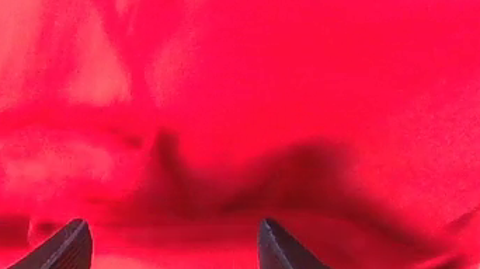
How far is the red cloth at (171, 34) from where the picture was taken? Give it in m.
Around 0.156 meters.
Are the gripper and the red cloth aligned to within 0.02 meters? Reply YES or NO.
NO
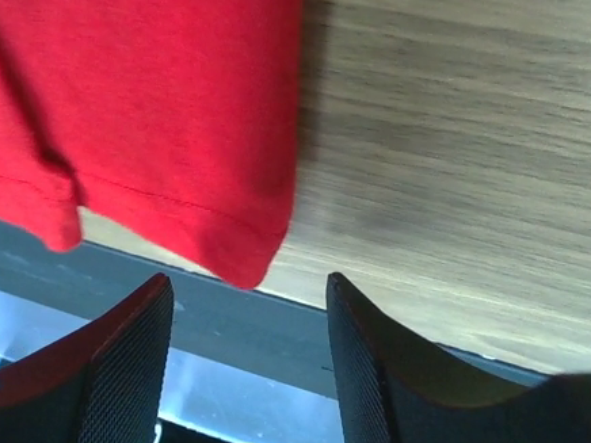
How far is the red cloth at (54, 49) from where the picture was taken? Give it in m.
Around 0.116 meters.
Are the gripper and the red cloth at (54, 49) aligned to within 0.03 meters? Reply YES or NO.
NO
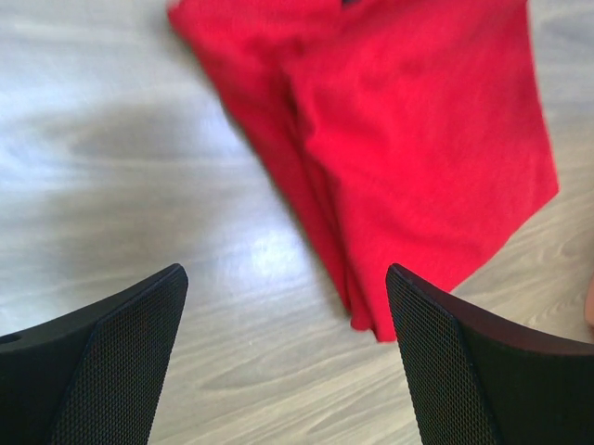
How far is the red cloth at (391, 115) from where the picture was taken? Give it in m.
Around 0.197 meters.
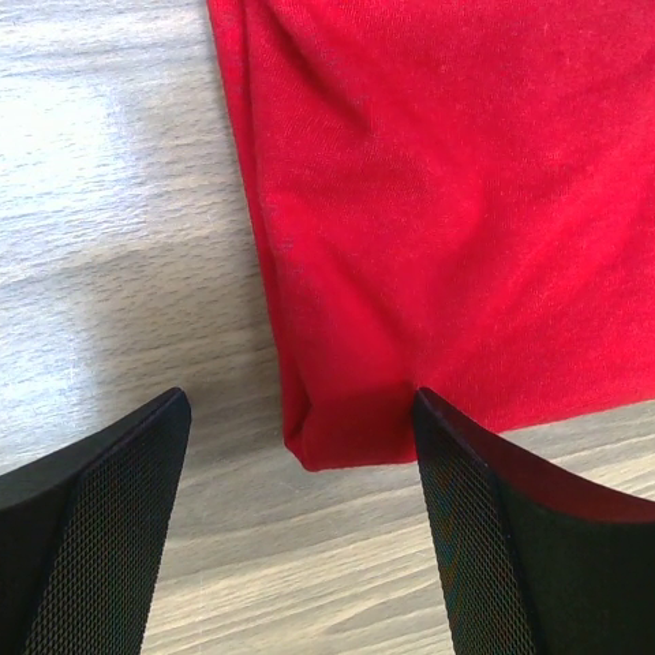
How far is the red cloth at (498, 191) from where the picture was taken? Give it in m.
Around 0.146 meters.
